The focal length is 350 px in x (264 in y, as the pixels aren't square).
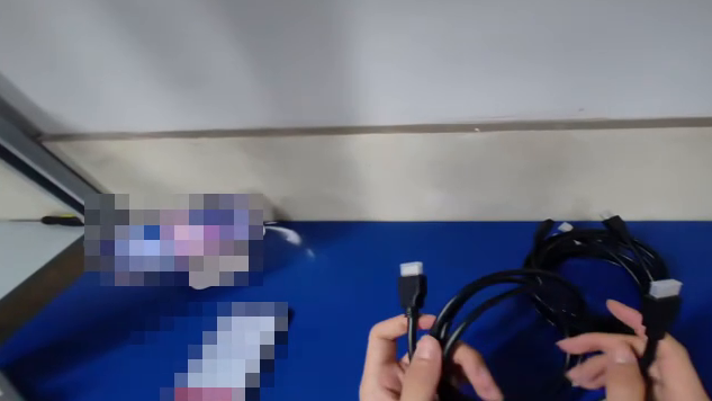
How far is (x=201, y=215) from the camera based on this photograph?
1.585 ft

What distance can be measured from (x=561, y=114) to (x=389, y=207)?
26.7 centimetres

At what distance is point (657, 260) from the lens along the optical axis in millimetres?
301

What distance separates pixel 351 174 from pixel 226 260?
0.214m

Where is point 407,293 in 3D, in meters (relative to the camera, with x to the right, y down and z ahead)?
(0.036, 0.084, 0.238)

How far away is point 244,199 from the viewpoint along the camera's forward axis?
50.4 cm

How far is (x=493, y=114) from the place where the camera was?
14.02 inches

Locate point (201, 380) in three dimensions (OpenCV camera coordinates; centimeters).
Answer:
(-14.8, 23.9, 38.7)

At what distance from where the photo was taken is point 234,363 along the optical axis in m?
0.392

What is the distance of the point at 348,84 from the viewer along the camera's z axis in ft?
1.189

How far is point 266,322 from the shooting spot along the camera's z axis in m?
0.403

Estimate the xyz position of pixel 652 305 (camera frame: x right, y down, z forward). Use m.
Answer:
(0.177, 0.083, 0.179)

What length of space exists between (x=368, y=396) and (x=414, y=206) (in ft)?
1.053

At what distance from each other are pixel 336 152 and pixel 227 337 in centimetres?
28.8

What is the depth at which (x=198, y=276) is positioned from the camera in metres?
0.480

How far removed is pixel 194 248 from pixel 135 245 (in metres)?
0.055

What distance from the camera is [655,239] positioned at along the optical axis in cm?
40.0
